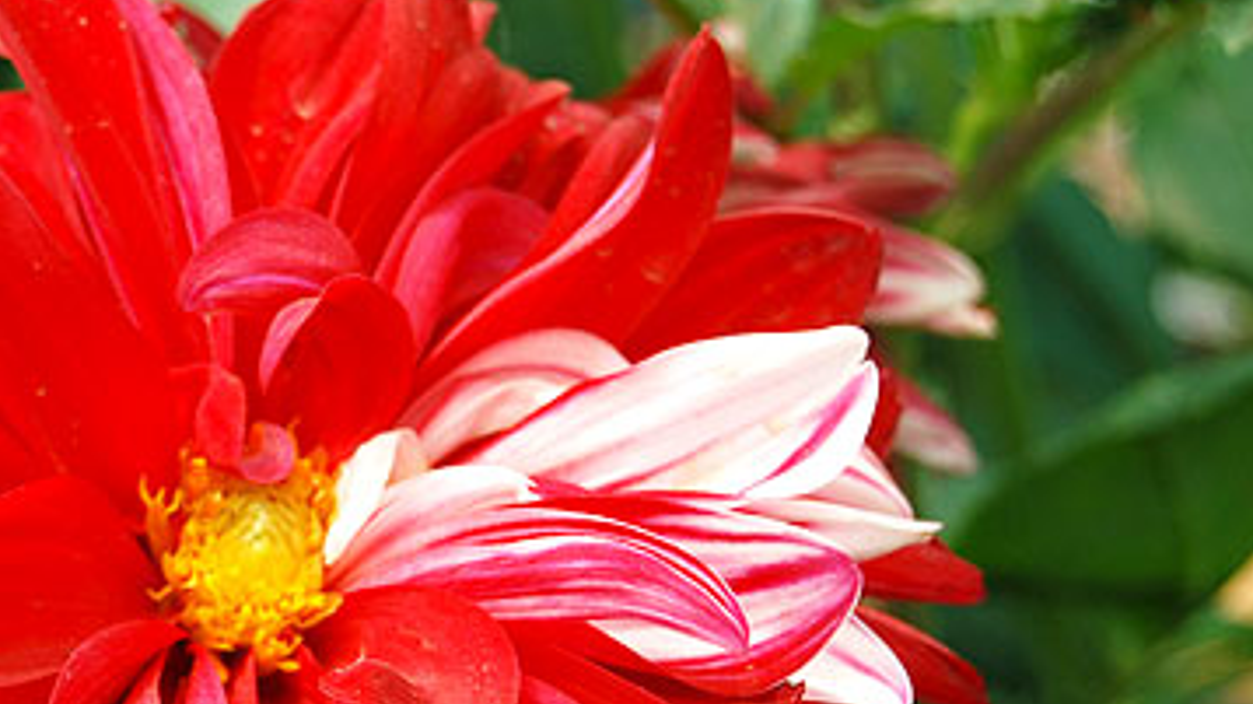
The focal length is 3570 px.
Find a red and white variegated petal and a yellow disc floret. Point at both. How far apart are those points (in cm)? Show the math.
Red and white variegated petal: at (708, 418), depth ≈ 31.5 cm
Yellow disc floret: at (246, 558), depth ≈ 32.5 cm
Difference in the image plane ≈ 4.3 cm
Depth difference = 32.5 - 31.5 = 1.0 cm
Distance = √(difference in the image plane² + depth difference²) = √(4.3² + 1.0²) = 4.4 cm
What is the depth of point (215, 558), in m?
0.326
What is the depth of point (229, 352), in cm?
32.9
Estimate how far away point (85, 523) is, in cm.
31.8
